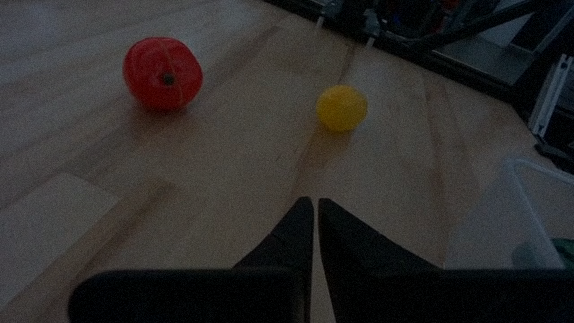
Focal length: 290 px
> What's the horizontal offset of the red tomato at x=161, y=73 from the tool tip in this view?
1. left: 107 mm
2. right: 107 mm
1
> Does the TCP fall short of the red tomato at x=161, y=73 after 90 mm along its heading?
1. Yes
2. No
1
